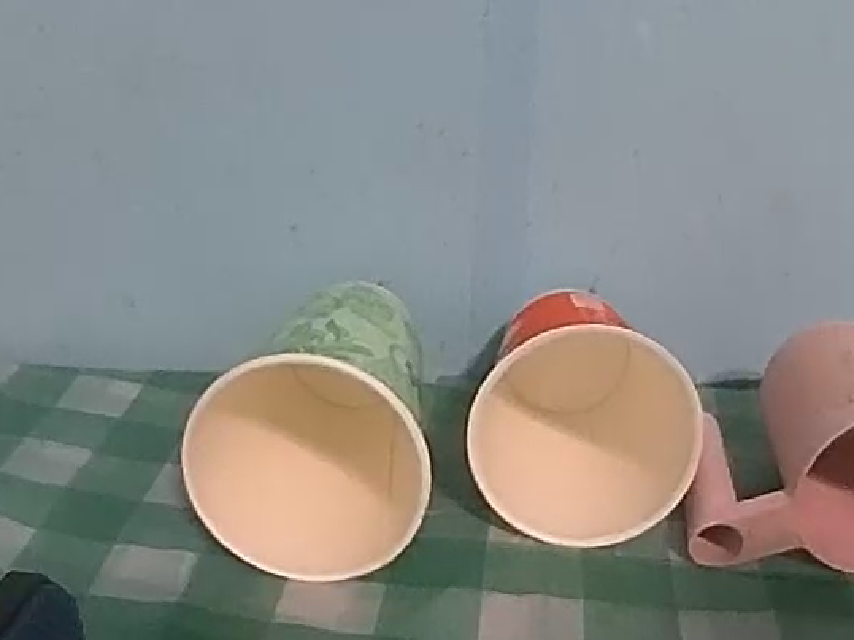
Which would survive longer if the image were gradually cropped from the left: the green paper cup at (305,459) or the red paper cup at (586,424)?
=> the red paper cup
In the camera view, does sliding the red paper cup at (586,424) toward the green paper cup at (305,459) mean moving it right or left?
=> left
